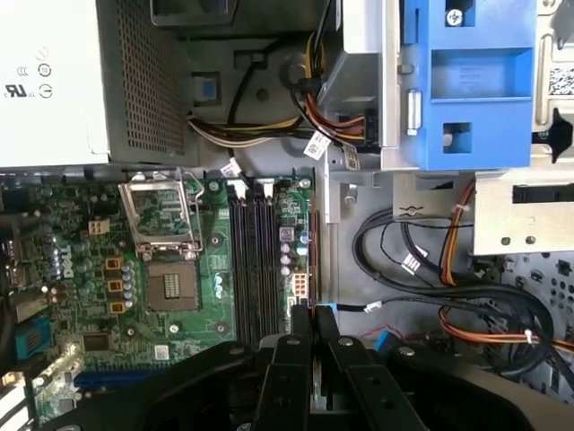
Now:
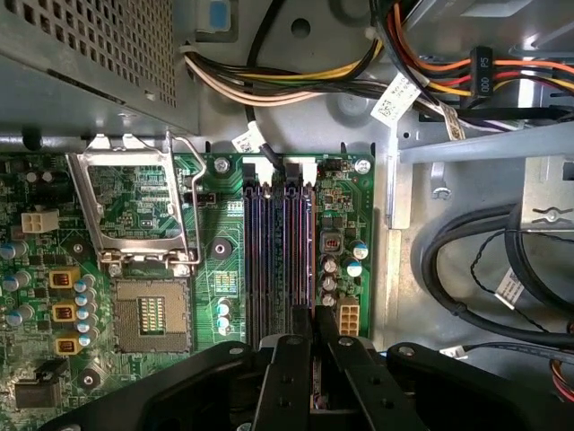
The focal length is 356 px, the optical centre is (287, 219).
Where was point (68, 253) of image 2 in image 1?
[116, 247]
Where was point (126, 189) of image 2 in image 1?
[152, 203]
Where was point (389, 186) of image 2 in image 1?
[326, 195]
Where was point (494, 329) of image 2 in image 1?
[400, 288]
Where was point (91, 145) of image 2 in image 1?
[133, 179]
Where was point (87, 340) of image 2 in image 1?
[130, 303]
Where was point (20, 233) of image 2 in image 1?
[86, 234]
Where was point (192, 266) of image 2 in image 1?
[197, 252]
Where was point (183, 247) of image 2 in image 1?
[191, 240]
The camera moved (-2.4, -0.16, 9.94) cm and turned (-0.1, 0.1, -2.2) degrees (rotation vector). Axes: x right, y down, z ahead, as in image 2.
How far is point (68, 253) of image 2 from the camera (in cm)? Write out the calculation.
In image 1: (116, 247)
Lens distortion: small
With the camera's turn undone = (116, 247) rotated by (0.1, -0.1, 2.2) degrees = (114, 240)
Shift in x = 114 - 68 = 46 px
Pixels from centre = 114 - 287 = -173 px
Depth = (focal length · move right - pixels from centre · move ahead) / shift = (356 · (-2.4) - (-173) · 9.94) / 46 = (-854.4 - (-1719.62)) / 46 = 865.22 / 46 = 18.8 cm
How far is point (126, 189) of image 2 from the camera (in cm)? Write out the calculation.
In image 1: (152, 203)
Lens distortion: small
With the camera's turn undone = (152, 203) rotated by (0.1, -0.1, 2.2) degrees = (152, 197)
Shift in x = 152 - 126 = 26 px
Pixels from centre = 152 - 287 = -135 px
Depth = (focal length · move right - pixels from centre · move ahead) / shift = (356 · (-2.4) - (-135) · 9.94) / 26 = (-854.4 - (-1341.9)) / 26 = 487.5 / 26 = 18.8 cm
